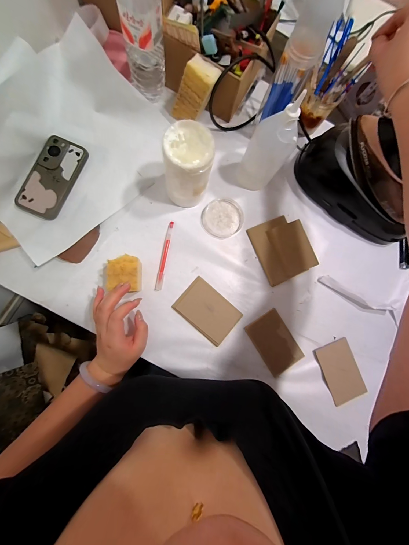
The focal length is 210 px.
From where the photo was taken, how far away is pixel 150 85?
1.454ft

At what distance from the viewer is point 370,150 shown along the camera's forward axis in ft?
1.224

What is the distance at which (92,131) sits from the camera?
0.435 metres

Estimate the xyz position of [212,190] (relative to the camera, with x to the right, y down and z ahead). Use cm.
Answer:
(1.7, -18.0, 46.2)

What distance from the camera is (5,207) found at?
1.275 ft

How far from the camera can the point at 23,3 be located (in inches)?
14.53

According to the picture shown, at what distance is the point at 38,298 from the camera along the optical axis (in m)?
0.389

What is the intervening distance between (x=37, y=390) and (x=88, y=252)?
1.751ft

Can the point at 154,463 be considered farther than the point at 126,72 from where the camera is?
No

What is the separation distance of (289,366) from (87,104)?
68.5 cm

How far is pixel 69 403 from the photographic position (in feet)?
1.119

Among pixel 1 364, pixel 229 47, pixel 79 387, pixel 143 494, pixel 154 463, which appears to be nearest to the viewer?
pixel 143 494

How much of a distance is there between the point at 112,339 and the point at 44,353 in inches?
19.60

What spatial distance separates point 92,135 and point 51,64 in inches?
4.92

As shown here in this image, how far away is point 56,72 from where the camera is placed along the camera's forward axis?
0.398 m

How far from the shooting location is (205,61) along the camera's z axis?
38.3 cm

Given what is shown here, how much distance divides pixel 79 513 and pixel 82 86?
0.635 meters

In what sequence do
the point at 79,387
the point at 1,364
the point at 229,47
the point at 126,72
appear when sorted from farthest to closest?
the point at 1,364 > the point at 126,72 > the point at 229,47 > the point at 79,387

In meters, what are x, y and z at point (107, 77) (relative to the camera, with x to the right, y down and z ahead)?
(-0.189, -0.381, 0.408)

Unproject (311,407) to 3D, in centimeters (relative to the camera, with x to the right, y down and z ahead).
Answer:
(22.1, 27.9, 43.2)

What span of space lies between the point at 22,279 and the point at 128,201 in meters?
0.248

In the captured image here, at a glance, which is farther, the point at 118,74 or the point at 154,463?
the point at 118,74
